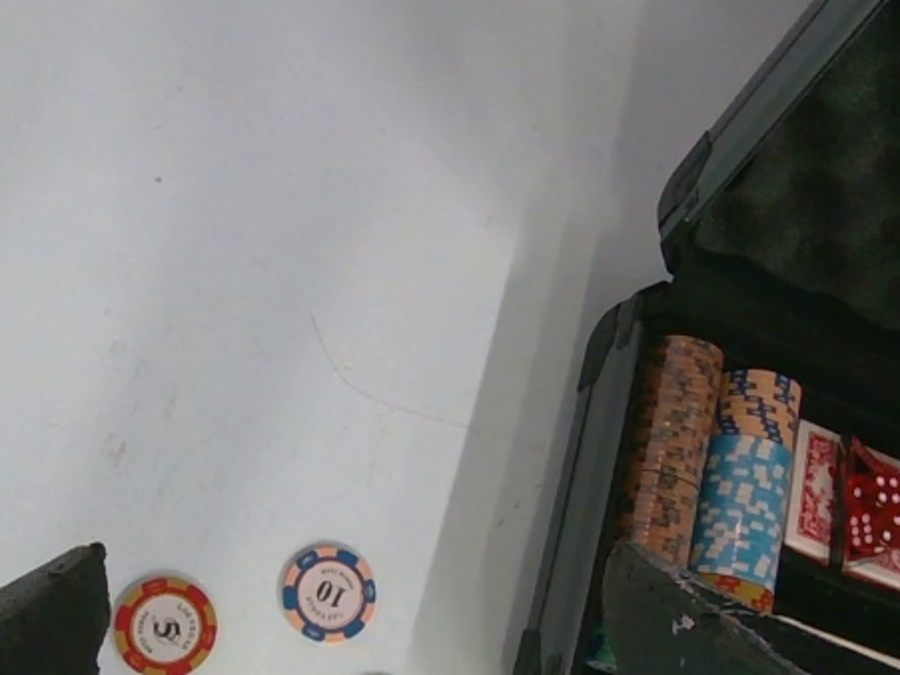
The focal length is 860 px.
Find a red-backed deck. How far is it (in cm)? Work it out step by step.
Location: (817, 512)
Edges: (807, 556), (822, 427)
Span in the image = √((822 − 807)² + (556 − 427)²) = 130 px
Actual span ≈ 6.6 cm
Distance = focal length × actual span / span in the image = 860 × 6.6 / 130 = 43.7 cm
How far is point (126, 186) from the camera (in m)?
0.38
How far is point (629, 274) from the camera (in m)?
0.45
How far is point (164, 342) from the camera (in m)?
0.37
